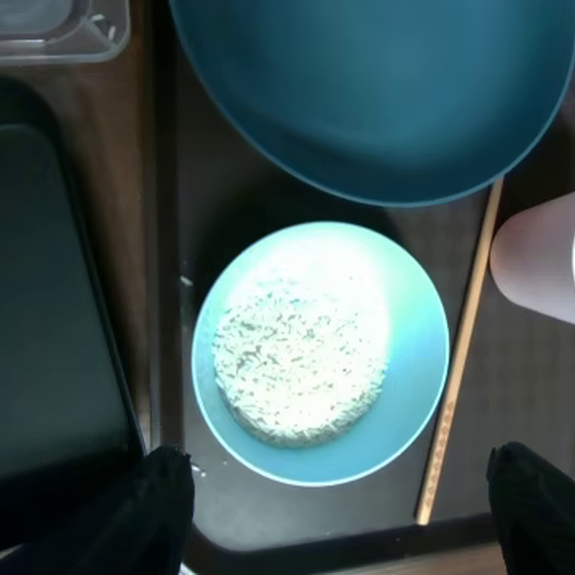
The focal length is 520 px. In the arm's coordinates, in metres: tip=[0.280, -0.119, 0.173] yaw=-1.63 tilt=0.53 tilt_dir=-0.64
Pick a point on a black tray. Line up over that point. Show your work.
Black tray: pixel (280, 527)
Spot straight below the gripper: (229, 350)
Gap right in the image ≈ 0.030 m
Gap up in the image ≈ -0.098 m
Image right, in the arm's axes = (cos(yaw), sin(yaw)) = (cos(-1.63), sin(-1.63)) = (-0.059, -0.998)
Image up, in the arm's axes = (-sin(yaw), cos(yaw)) = (0.998, -0.059)
Move = gap right * image right + gap up * image up = 0.030 * (-0.059, -0.998) + (-0.098) * (0.998, -0.059) = (-0.100, -0.024) m
Target = tip + move = (0.280, -0.119) + (-0.100, -0.024) = (0.180, -0.143) m
Length of the move = sqrt((-0.100)^2 + (-0.024)^2) = 0.103 m
Lined up to begin with (within 0.02 m)? 0.103 >= 0.02, so no
